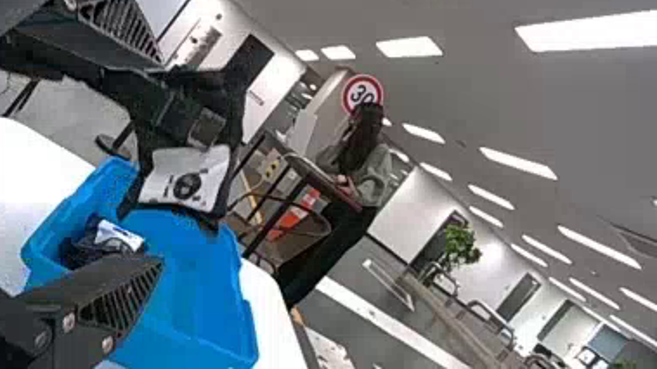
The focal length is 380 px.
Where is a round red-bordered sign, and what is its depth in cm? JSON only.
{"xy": [361, 90], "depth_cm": 369.1}
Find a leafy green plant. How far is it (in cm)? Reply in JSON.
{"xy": [461, 253], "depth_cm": 653.8}
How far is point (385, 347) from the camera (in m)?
3.461
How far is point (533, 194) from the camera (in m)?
5.202
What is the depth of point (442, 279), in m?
6.424
